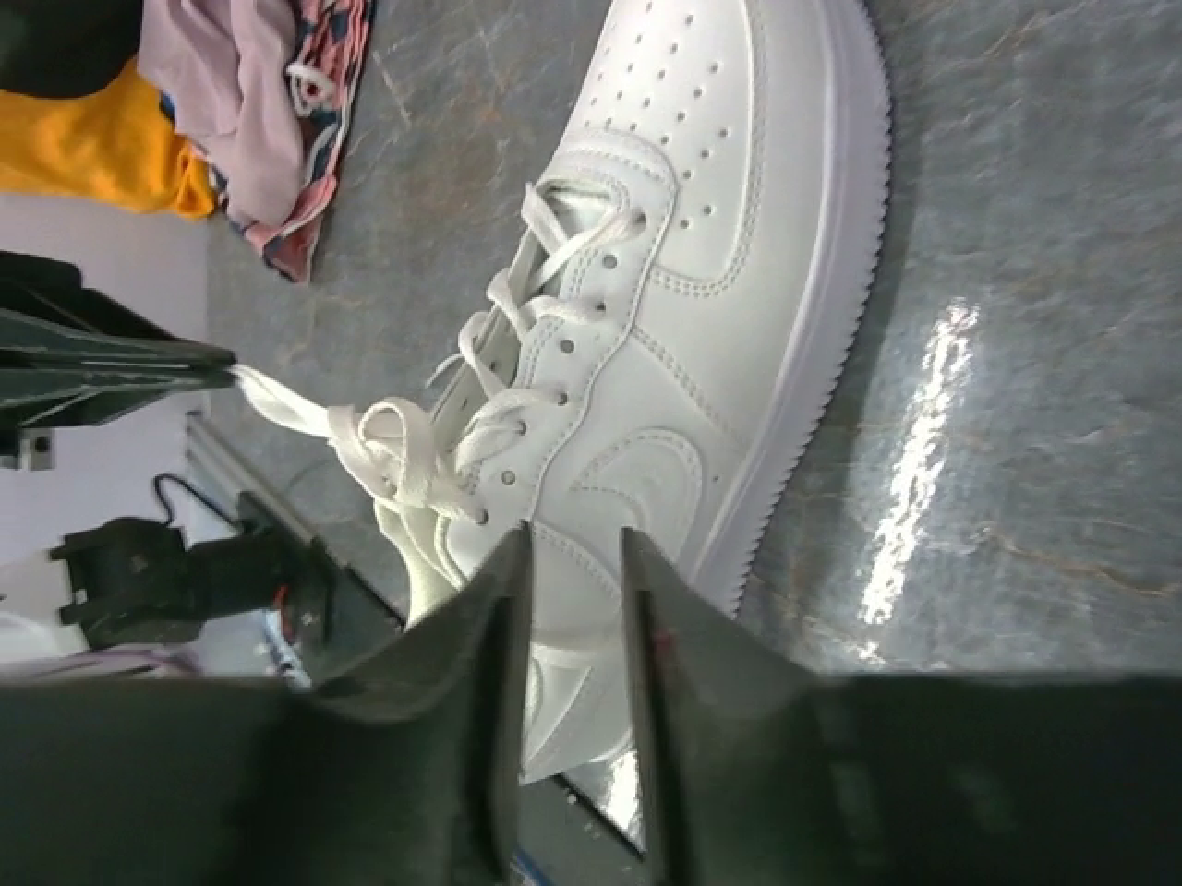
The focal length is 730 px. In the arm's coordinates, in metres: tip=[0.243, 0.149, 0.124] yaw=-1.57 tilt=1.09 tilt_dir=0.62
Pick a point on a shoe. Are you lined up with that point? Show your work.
Shoe: pixel (651, 364)
Going straight down, the gripper lands at: (851, 495)
Error right in the picture ≈ -0.025 m
Error up in the picture ≈ 0.039 m
Picture right, in the arm's axes = (cos(yaw), sin(yaw)) = (cos(-1.57), sin(-1.57)) = (0.001, -1.000)
Picture up, in the arm's axes = (-sin(yaw), cos(yaw)) = (1.000, 0.001)
Move = error right × picture right + error up × picture up = -0.025 × (0.001, -1.000) + 0.039 × (1.000, 0.001) = (0.039, 0.025) m
Target = tip + move = (0.243, 0.149) + (0.039, 0.025) = (0.282, 0.174) m
Length of the move = √(0.039² + 0.025²) = 0.046 m
Lined up (within 0.02 m)? 0.046 ≥ 0.02, so no
